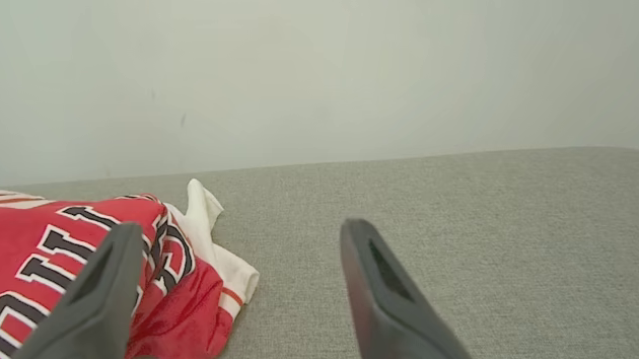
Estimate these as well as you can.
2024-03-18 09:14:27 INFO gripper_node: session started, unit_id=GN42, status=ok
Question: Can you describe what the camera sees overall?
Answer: A red and white garment with bold black-and-white lettering lies at the left on a grey fabric-like surface. Behind it is a plain, pale wall. Two dark, blurry gripper fingers reach up from the bottom of the view, and the right side of the surface is empty.

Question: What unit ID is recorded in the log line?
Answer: The unit ID is GN42.

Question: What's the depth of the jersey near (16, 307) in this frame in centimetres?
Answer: 18.4 cm.

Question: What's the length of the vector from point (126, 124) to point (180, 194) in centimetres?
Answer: 26.3 cm.

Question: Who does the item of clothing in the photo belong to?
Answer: The photo doesn't show who owns it, so I can't tell.

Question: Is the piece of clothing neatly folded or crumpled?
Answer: It is crumpled, with loose folds and a bunched-up edge.

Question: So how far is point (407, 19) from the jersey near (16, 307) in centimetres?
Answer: 54.3 cm.

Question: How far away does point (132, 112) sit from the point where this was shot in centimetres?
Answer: 64.4 cm.

